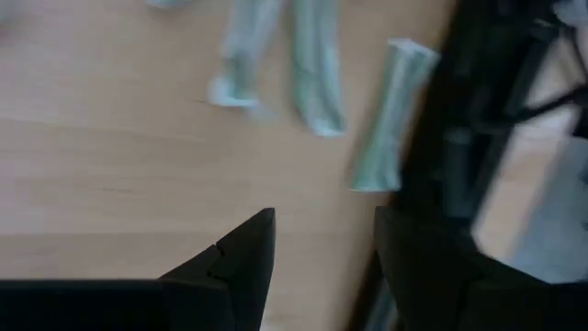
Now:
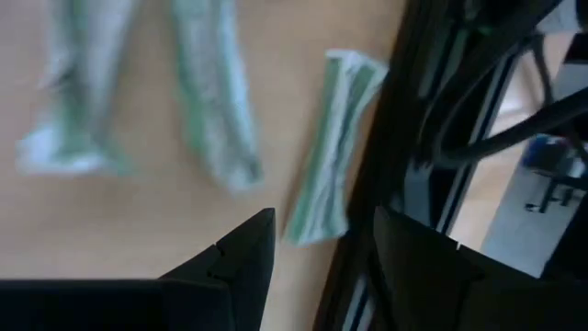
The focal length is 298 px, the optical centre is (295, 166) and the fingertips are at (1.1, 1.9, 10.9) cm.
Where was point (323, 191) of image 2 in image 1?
[379, 152]
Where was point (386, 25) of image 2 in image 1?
[435, 22]
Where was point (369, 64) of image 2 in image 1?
[420, 52]
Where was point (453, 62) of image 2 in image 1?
[490, 50]
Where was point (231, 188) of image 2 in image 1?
[320, 135]
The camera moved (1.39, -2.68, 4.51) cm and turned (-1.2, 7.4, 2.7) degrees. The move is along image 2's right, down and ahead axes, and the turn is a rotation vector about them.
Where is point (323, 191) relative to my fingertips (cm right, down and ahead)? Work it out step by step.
In image 1: (379, 152)
Lens distortion: small
Without the rotation = (379, 152) rotated by (1.2, -7.4, -2.7) degrees = (338, 143)
Parallax in y = 143 - 191 = -48 px
Pixels from centre = 143 - 166 = -23 px
Depth = (focal length × move down - pixels from centre × move ahead) / parallax = (298 × (-2.68) - (-23) × 4.51) / (-48) = (-798.64 - (-103.73)) / (-48) = -694.91 / (-48) = 14.5 cm
Right of the camera = (x - centre x) × depth / focal length = (323 - 295) × 14.5 / 298 = 1.4 cm
Down from the camera = (y - centre y) × depth / focal length = (191 - 166) × 14.5 / 298 = 1.2 cm
From the fingertips = (right, down, depth) - fingertips = (1.4, 1.2, 14.5) - (1.1, 1.9, 10.9) = (0.3, -0.7, 3.6) cm
Is that point where the fingertips would close? no
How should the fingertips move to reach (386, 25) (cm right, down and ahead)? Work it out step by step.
In image 1: (435, 22)
Lens distortion: small
Without the rotation = (435, 22) rotated by (1.2, -7.4, -2.7) degrees = (385, 16)
Parallax in y = 16 - 25 = -9 px, too small to triangulate
Depth ≈ 12.5 cm
Right of the camera = (x - centre x) × depth / focal length = (386 - 295) × 12.5 / 298 = 3.8 cm
Down from the camera = (y - centre y) × depth / focal length = (25 - 166) × 12.5 / 298 = -5.9 cm
From the fingertips = (right, down, depth) - fingertips = (3.8, -5.9, 12.5) - (1.1, 1.9, 10.9) = (2.7, -7.8, 1.6) cm
Is that point where the fingertips would close? no
